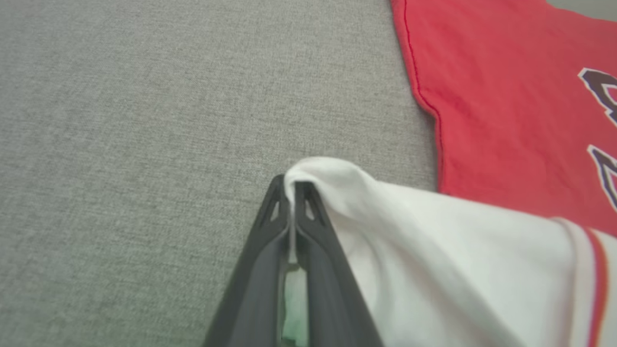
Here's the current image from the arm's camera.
Of the two, the spot at pixel 175,80 and the spot at pixel 80,228, the farther is the spot at pixel 175,80.
The image puts the spot at pixel 329,143 at a depth of 13.8 centimeters.
Of the spot at pixel 78,17 and the spot at pixel 23,235, the camera is closer to the spot at pixel 23,235.
The distance between the lens and the spot at pixel 414,112 is 15.8 centimeters.
From the viewpoint of this photo, the spot at pixel 292,41 is 18.1 centimeters away.
The spot at pixel 78,17 lies at a distance from the spot at pixel 292,41 of about 14.7 centimeters.
